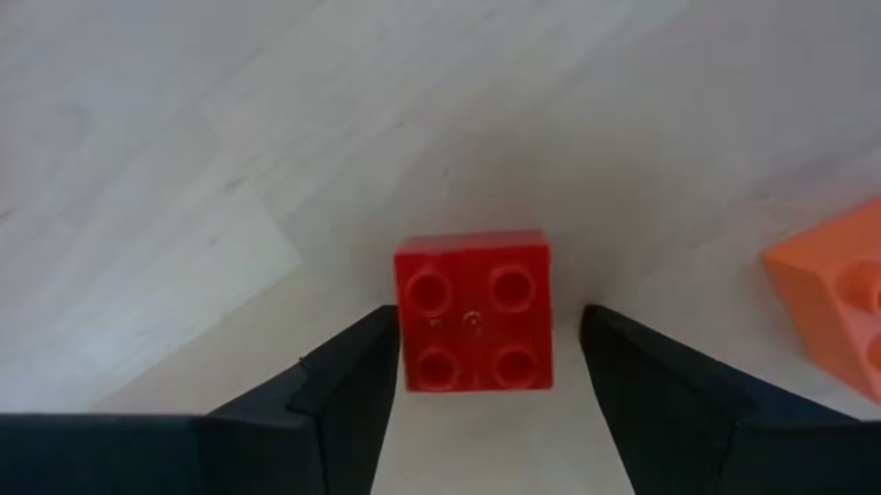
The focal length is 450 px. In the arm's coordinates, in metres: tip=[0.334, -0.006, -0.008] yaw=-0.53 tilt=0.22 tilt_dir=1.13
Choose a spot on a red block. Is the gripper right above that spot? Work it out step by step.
Red block: at (475, 312)
Where the gripper would land: (485, 330)
Offset right in the picture ≈ -0.003 m
Offset up in the picture ≈ 0.010 m
Picture right, in the arm's axes = (cos(yaw), sin(yaw)) = (cos(-0.53), sin(-0.53)) = (0.863, -0.506)
Picture up, in the arm's axes = (-sin(yaw), cos(yaw)) = (0.506, 0.863)
Move = offset right × picture right + offset up × picture up = -0.003 × (0.863, -0.506) + 0.010 × (0.506, 0.863) = (0.002, 0.010) m
Goal = tip + move = (0.334, -0.006) + (0.002, 0.010) = (0.336, 0.004) m
Length of the move = √(0.002² + 0.010²) = 0.010 m
Lined up (within 0.02 m)? 0.010 < 0.02, so yes
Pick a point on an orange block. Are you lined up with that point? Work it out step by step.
Orange block: at (836, 310)
Where the gripper would land: (485, 330)
Offset right in the picture ≈ 0.068 m
Offset up in the picture ≈ 0.010 m
Picture right, in the arm's axes = (cos(yaw), sin(yaw)) = (cos(-0.53), sin(-0.53)) = (0.863, -0.506)
Picture up, in the arm's axes = (-sin(yaw), cos(yaw)) = (0.506, 0.863)
Move = offset right × picture right + offset up × picture up = 0.068 × (0.863, -0.506) + 0.010 × (0.506, 0.863) = (0.064, -0.026) m
Goal = tip + move = (0.334, -0.006) + (0.064, -0.026) = (0.398, -0.032) m
Length of the move = √(0.064² + (-0.026)²) = 0.069 m
Lined up (within 0.02 m)? 0.069 ≥ 0.02, so no
